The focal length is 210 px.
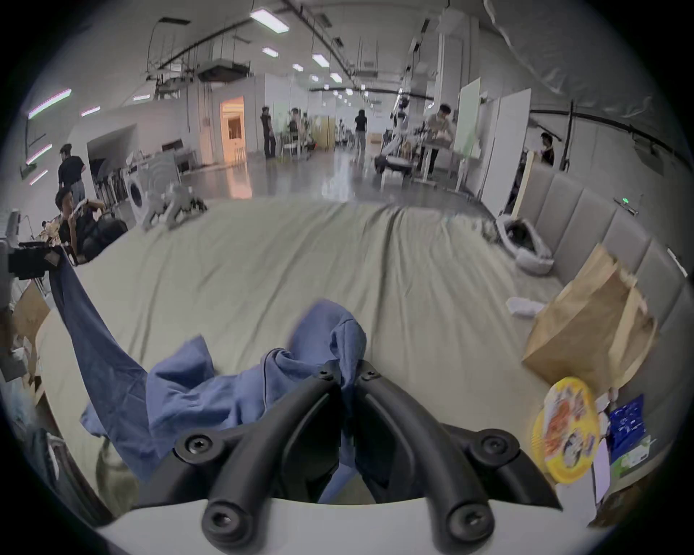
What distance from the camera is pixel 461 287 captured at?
434mm

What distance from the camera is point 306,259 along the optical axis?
48.7 centimetres

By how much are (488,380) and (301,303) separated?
363mm

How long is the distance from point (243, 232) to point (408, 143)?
3.903m

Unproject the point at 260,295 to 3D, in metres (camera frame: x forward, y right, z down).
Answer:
(0.391, -0.174, 0.034)

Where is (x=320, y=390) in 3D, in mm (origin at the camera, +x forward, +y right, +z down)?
(77, -11, 47)

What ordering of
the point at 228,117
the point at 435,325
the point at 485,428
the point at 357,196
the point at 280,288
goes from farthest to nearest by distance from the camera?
1. the point at 228,117
2. the point at 357,196
3. the point at 280,288
4. the point at 435,325
5. the point at 485,428

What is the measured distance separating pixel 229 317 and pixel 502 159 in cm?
321.5

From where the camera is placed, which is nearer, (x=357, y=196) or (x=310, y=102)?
(x=357, y=196)

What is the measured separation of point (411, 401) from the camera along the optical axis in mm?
66

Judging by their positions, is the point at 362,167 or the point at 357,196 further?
the point at 362,167

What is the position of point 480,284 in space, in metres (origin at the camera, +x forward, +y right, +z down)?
(0.443, 0.331, 0.017)

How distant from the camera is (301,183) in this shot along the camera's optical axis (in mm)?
3154

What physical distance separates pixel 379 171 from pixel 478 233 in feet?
11.347

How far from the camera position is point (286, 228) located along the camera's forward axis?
616mm

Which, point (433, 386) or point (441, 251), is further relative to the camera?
point (441, 251)

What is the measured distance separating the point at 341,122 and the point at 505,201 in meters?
5.596

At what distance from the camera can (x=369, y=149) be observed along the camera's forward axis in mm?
5312

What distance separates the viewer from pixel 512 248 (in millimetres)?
535

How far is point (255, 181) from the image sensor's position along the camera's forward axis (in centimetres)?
339.4

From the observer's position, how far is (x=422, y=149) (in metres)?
3.370

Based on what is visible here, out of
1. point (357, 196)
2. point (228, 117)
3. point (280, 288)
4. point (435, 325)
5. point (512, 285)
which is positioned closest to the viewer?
point (435, 325)

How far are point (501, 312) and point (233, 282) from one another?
603 mm
